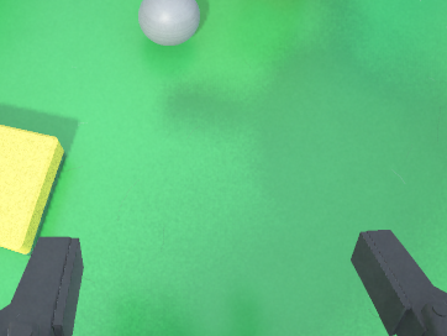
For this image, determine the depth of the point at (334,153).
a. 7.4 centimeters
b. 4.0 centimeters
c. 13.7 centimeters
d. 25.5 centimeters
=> d.
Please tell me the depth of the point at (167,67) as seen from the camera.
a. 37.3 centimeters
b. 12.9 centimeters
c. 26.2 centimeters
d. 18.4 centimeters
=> c.
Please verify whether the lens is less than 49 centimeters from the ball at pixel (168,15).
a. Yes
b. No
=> a.
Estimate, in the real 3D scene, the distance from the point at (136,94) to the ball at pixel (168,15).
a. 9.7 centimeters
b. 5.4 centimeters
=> b.
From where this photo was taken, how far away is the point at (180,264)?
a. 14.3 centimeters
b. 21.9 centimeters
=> b.
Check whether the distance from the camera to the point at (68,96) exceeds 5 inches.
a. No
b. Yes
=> b.
